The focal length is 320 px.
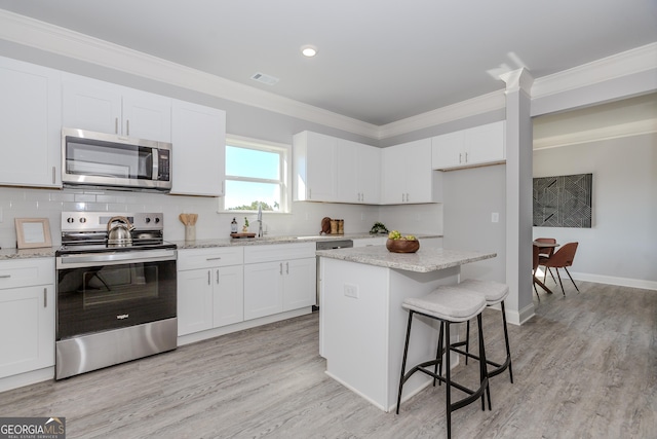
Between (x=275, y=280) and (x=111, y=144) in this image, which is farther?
(x=275, y=280)

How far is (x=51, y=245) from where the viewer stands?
260 centimetres

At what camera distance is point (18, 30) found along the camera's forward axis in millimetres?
2490

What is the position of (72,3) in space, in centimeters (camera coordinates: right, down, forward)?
(-185, -156, 229)

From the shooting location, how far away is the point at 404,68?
3.26 metres

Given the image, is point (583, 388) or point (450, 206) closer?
point (583, 388)

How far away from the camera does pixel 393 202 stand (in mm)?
4887

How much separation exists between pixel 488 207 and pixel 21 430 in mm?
4655

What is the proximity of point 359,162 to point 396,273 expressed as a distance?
307 centimetres

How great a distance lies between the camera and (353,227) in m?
5.12

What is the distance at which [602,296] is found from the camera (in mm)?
4566

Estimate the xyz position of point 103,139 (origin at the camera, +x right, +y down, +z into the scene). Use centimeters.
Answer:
(-183, -65, 257)

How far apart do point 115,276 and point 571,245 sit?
5767 mm

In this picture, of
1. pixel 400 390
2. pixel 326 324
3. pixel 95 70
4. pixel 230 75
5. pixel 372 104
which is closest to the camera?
pixel 400 390

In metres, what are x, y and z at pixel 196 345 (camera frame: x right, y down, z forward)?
(-1.19, 1.14, 2.86)

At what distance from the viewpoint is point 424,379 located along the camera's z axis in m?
2.17

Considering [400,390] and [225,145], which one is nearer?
[400,390]

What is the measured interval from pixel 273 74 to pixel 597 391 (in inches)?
151

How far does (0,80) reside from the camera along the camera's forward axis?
7.39 ft

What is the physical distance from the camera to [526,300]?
11.9 feet

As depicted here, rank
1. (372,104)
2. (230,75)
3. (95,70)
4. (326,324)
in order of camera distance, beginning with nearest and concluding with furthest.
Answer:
1. (326,324)
2. (95,70)
3. (230,75)
4. (372,104)

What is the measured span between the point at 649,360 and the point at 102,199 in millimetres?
4828

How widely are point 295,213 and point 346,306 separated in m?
2.32
